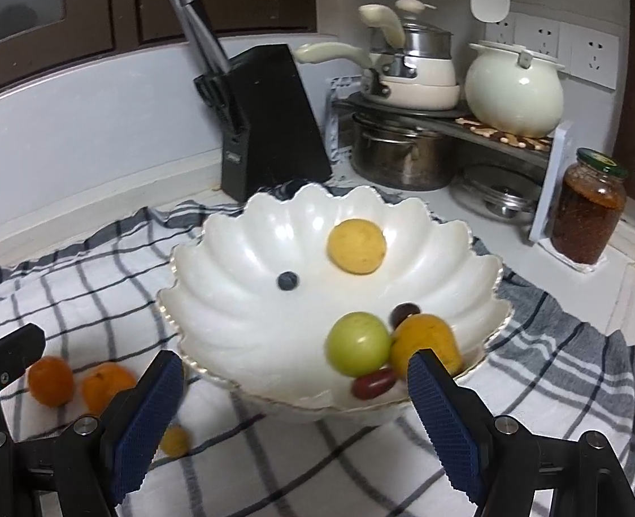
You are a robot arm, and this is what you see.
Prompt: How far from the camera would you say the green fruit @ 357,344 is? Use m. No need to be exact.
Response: About 0.24 m.

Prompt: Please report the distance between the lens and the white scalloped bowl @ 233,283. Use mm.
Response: It's 335 mm away.

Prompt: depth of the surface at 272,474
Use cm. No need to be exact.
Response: It's about 20 cm away.

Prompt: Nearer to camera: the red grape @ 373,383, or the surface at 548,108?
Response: Going with the red grape @ 373,383.

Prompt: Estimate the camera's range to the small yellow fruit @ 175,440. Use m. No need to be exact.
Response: The depth is 0.20 m.

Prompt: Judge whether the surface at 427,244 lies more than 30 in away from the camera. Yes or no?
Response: No

